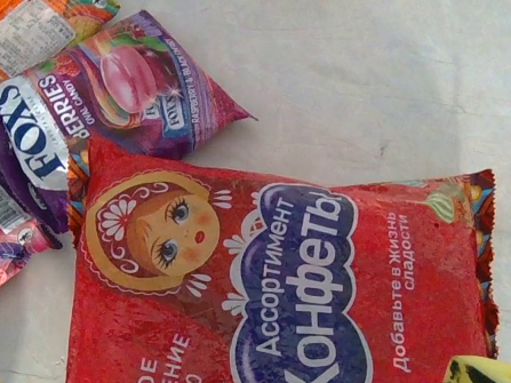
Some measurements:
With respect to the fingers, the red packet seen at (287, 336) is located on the right.
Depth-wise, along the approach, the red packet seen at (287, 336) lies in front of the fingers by 85 millimeters.
